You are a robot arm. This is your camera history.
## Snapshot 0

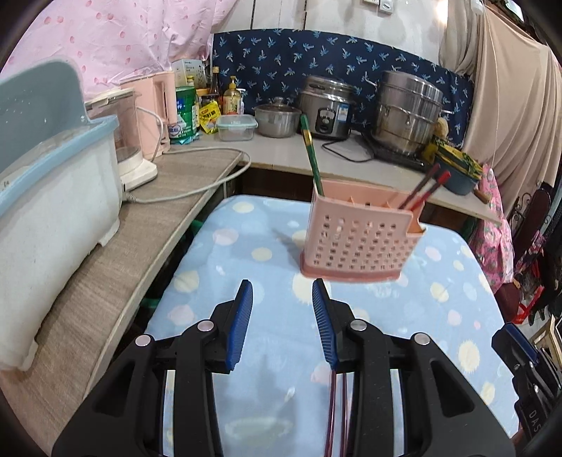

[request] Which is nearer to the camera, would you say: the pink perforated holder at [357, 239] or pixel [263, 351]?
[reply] pixel [263, 351]
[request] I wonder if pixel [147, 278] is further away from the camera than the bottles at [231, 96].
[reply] No
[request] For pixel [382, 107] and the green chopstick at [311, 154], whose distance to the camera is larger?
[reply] pixel [382, 107]
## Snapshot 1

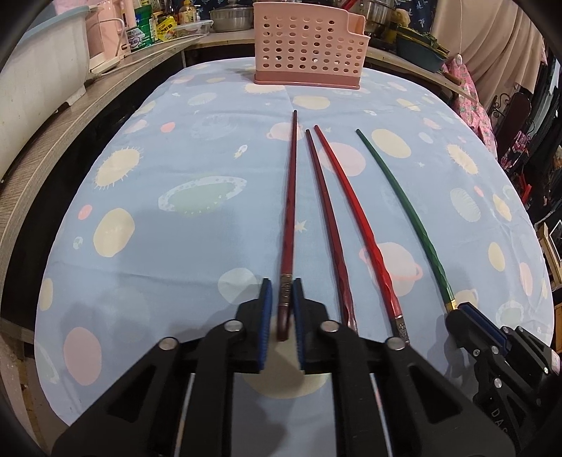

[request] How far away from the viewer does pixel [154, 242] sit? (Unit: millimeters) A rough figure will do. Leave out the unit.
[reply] 139
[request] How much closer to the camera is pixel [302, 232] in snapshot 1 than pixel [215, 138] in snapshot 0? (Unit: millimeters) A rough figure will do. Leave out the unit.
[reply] 580
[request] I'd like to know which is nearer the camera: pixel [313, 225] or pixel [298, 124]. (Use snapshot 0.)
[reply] pixel [313, 225]
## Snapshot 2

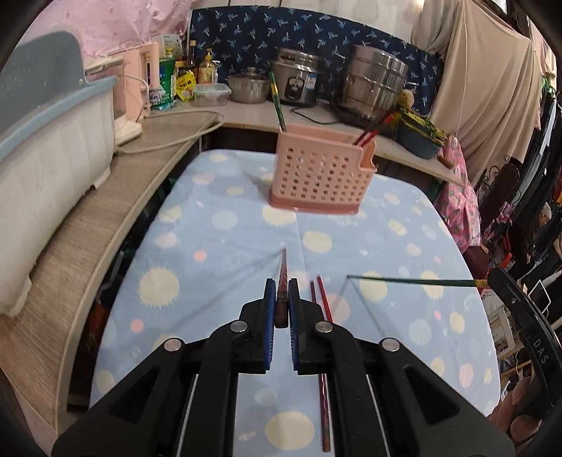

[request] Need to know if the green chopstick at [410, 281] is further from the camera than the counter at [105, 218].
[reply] Yes
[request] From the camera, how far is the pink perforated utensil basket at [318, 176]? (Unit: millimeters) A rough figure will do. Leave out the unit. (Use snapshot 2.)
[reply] 356
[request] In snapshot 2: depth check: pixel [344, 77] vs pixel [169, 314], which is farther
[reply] pixel [344, 77]
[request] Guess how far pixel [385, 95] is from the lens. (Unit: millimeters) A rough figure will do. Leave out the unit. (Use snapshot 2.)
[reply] 680
